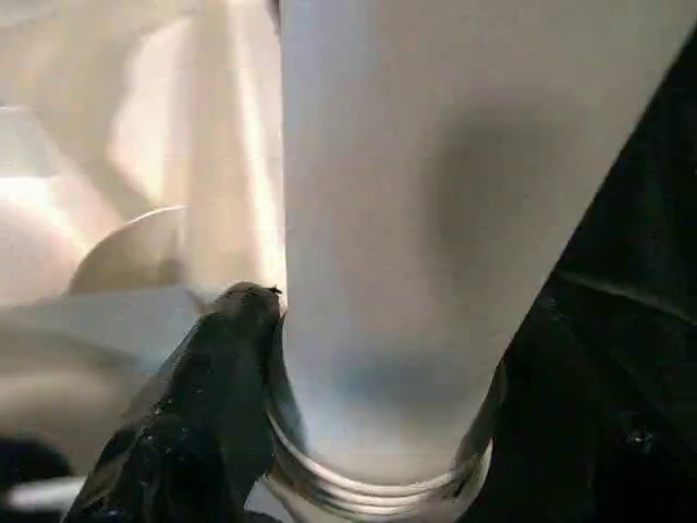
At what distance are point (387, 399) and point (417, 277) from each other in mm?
23

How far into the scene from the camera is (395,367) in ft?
0.21

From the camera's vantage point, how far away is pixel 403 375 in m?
0.06

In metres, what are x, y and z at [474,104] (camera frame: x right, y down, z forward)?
(0.013, -0.016, 0.043)

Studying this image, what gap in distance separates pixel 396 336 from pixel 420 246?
0.01 meters

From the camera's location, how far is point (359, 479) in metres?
0.08

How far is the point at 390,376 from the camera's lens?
0.06m

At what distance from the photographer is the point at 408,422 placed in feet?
0.23

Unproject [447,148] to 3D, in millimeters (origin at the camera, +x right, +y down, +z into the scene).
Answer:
(11, -12, 45)

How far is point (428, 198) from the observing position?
49mm

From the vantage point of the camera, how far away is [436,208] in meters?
0.05

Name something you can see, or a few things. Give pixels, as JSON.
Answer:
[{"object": "tube", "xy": [415, 196]}]

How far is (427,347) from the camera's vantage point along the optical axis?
0.06m
